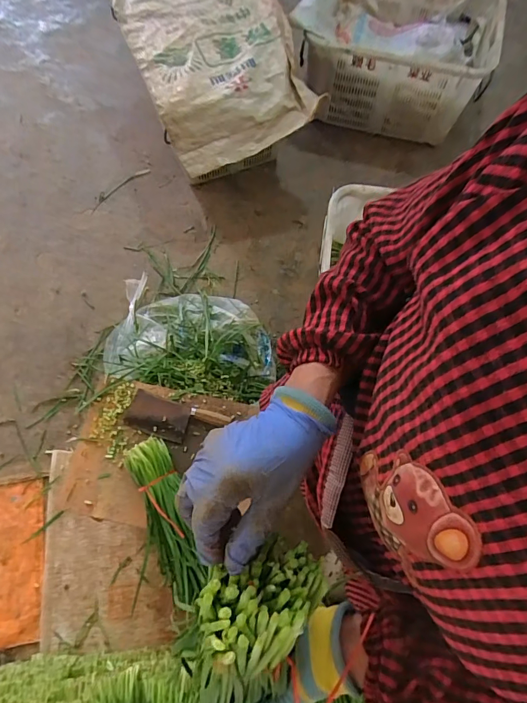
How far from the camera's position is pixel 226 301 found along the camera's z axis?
1363 mm

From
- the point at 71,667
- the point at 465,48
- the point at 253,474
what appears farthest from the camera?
the point at 465,48

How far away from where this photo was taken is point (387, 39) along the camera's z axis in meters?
1.271

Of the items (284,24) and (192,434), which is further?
(284,24)

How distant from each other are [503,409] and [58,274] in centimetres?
163.2

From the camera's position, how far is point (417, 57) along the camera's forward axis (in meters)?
1.232

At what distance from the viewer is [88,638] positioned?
1115 mm

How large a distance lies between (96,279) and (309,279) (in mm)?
800

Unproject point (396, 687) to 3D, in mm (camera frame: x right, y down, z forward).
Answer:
(106, 267, 330)

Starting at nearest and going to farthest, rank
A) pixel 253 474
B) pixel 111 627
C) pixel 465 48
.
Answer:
pixel 253 474 → pixel 111 627 → pixel 465 48

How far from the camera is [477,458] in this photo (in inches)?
8.92

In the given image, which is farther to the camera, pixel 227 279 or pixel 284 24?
pixel 227 279

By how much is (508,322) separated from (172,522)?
85.8 cm

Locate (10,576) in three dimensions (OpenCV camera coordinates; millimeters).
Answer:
(-714, 633, 1168)

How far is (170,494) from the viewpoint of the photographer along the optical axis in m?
0.945

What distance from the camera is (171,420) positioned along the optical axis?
1067mm

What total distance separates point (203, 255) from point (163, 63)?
0.627 metres

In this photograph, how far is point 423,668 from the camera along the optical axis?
1.088 feet

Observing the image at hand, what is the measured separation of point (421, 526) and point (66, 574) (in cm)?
124.1

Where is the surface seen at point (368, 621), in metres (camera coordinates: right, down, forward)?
(0.091, 0.234, 0.361)

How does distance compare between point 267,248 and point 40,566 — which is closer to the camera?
point 40,566

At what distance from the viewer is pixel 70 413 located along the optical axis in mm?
1351

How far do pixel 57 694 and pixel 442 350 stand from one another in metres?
1.080
